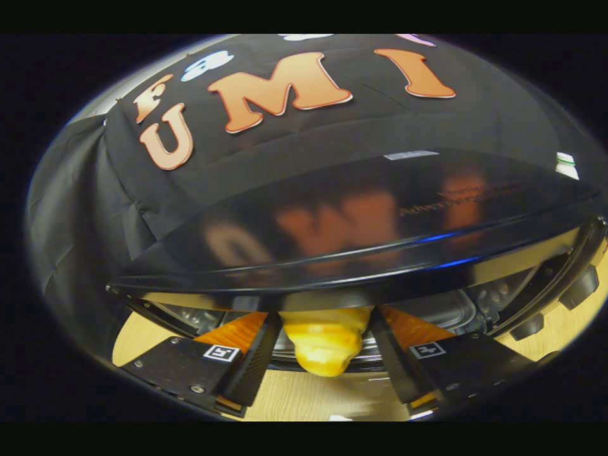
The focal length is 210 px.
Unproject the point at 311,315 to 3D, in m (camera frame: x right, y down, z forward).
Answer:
(0.004, 0.060, 0.114)

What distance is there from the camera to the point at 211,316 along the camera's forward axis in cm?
19.4

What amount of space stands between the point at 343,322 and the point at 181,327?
0.166 m

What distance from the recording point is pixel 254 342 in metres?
0.088

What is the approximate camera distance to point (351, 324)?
109 millimetres

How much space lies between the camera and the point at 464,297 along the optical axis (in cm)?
11.7

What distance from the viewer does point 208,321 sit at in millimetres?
189

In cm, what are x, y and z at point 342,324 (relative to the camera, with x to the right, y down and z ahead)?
(2.2, 6.6, 10.9)

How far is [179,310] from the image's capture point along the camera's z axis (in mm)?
163

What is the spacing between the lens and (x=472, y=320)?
0.098 m

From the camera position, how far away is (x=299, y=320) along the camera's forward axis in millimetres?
117

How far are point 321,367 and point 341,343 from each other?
0.085 feet

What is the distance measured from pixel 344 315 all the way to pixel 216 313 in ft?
0.529

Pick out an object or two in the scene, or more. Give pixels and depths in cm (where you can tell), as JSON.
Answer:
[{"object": "golden bread roll", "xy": [325, 349], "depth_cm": 10.7}, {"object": "light wooden table", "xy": [306, 396]}, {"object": "green cap", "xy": [566, 166]}, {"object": "black toaster oven", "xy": [357, 215]}]
